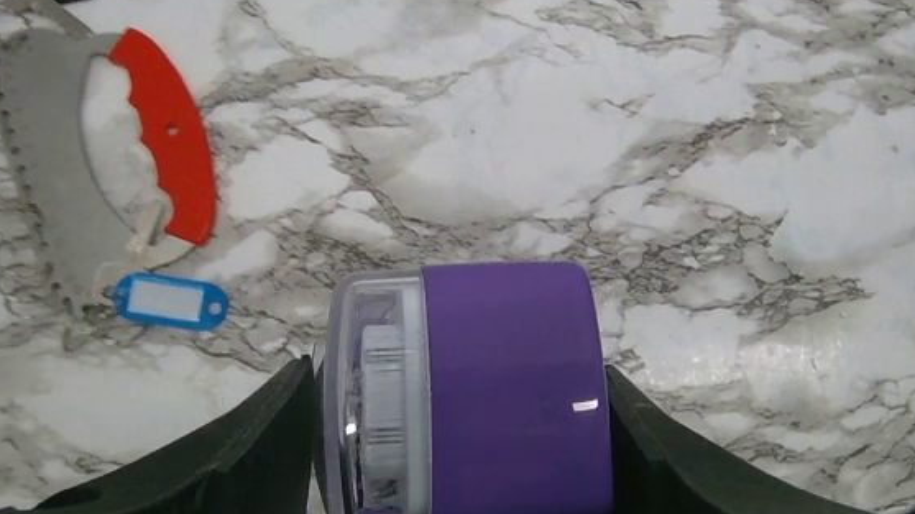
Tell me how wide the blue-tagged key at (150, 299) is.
About 22 millimeters.
